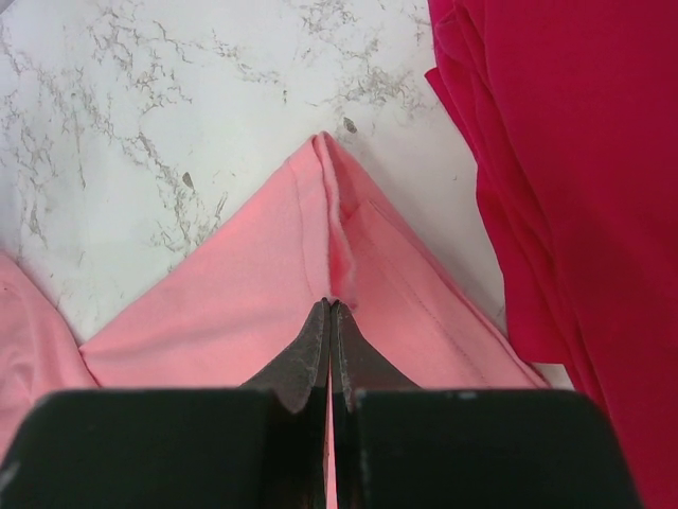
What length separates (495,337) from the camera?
19.0 cm

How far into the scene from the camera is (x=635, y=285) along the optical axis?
13.2 cm

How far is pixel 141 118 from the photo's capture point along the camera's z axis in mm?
330

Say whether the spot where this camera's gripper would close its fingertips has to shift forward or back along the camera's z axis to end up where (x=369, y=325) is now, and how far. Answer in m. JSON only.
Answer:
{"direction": "forward", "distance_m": 0.072}

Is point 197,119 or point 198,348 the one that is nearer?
point 198,348

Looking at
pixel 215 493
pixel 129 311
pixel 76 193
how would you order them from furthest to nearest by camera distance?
pixel 76 193, pixel 129 311, pixel 215 493

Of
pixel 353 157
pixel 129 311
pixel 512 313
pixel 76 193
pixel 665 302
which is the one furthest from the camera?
pixel 76 193

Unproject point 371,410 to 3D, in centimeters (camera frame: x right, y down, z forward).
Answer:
(0.3, 1.3, 3.4)

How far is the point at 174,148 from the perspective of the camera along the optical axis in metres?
0.309

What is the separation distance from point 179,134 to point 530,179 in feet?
0.834

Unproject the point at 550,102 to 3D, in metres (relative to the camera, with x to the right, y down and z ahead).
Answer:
(0.076, -0.054, 0.145)

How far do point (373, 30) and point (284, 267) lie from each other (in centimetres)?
15.3

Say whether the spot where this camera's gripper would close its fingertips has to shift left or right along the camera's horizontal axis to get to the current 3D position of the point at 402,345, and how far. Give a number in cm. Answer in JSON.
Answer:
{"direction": "right", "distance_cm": 3.5}

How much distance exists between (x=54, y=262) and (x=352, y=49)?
0.303 meters

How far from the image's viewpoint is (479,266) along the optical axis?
0.203m

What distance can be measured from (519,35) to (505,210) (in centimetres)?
6.8

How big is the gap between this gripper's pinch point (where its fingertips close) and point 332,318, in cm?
2.1

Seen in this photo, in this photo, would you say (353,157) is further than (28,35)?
No

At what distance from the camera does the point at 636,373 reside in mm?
130

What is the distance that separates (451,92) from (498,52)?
0.040 meters

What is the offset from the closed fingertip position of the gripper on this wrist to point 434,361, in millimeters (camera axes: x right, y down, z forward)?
(50, 31, 54)

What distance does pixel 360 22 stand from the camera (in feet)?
0.832

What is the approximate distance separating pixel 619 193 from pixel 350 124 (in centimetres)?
15.1

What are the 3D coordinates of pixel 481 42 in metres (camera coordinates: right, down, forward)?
(0.056, -0.083, 0.160)

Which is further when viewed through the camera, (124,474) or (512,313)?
(512,313)

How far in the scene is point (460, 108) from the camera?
0.618 ft

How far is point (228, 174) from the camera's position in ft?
0.925
